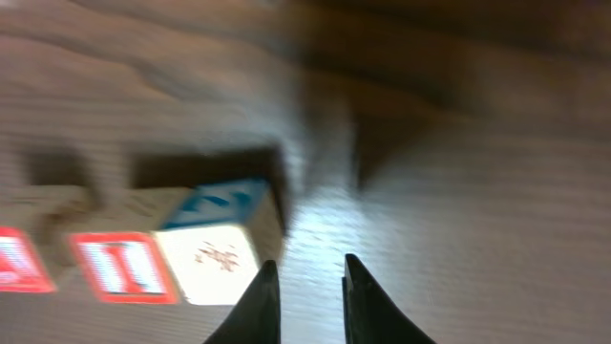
Pushing it away from the image centre, which direction does the cube at (121,263) go: left or right? Return JSON.
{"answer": "left"}
One person says the block at (220,237) is left of the cube at (121,263) in the camera view; another says right. Which word did the correct person use: left or right? Return JSON.
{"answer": "right"}
